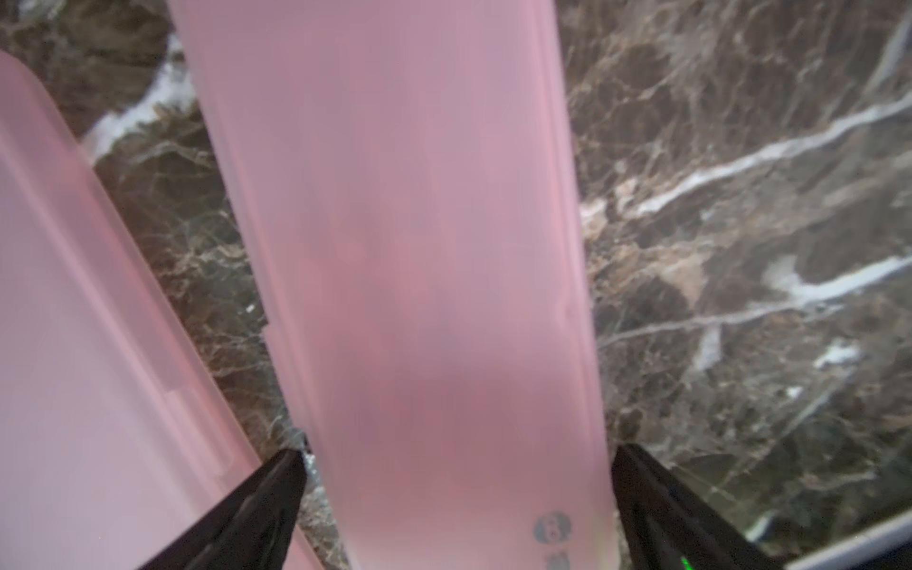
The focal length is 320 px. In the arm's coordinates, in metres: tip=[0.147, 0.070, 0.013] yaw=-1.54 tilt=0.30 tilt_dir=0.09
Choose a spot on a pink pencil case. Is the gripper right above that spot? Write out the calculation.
Pink pencil case: at (384, 113)
Going straight down, the gripper lands at: (454, 451)
Gap right in the picture ~ -0.019 m
Gap up in the picture ~ 0.094 m
Picture right, in the arm's axes = (cos(yaw), sin(yaw)) = (cos(-1.54), sin(-1.54)) = (0.031, -1.000)
Picture up, in the arm's axes = (-sin(yaw), cos(yaw)) = (1.000, 0.031)
Move = gap right * picture right + gap up * picture up = -0.019 * (0.031, -1.000) + 0.094 * (1.000, 0.031) = (0.093, 0.022) m
New position = tip + move = (0.147, 0.070) + (0.093, 0.022) = (0.240, 0.092) m
Length of the move = sqrt(0.093**2 + 0.022**2) = 0.096 m
Lined up (within 0.02 m)? 0.096 >= 0.02, so no
